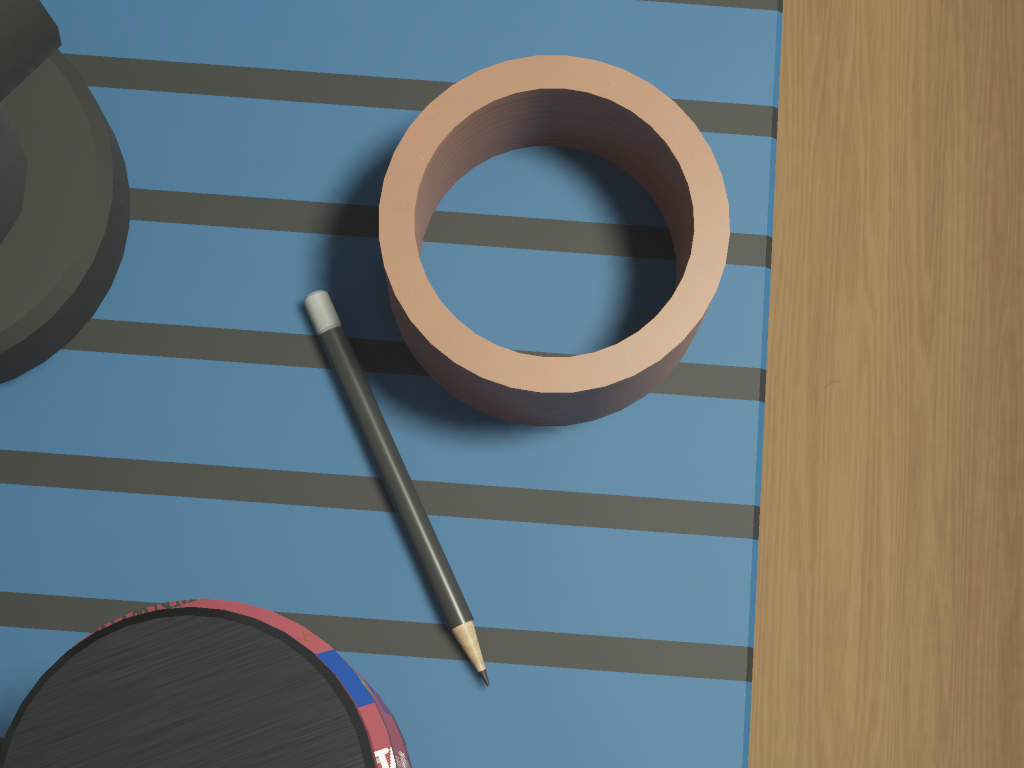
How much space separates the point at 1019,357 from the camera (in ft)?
3.93

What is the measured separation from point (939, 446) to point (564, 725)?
2.280 feet

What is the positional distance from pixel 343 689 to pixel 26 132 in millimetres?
212

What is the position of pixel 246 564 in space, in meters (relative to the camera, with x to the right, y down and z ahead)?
(-0.076, 0.051, 0.548)

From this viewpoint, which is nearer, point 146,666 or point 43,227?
point 146,666

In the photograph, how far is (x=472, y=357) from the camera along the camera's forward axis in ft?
1.68

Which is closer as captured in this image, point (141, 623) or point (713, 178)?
point (141, 623)

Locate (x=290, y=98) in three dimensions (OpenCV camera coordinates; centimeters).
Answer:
(-6.7, -8.6, 57.7)

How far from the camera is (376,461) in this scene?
21.59 inches

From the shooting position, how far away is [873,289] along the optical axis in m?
1.21

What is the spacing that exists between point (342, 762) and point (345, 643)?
142mm

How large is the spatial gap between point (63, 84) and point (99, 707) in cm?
20.8

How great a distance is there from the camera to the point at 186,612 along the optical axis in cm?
40.9

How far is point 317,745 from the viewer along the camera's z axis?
1.322ft

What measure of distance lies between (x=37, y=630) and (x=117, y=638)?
5.76 inches

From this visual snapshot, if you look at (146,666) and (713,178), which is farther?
(713,178)

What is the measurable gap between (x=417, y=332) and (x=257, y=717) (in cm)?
14.5

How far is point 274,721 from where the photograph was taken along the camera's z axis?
1.325 ft

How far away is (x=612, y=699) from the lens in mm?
542

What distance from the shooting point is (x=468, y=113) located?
0.53 metres

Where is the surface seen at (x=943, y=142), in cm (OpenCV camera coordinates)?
(27.6, -15.4, 122.7)
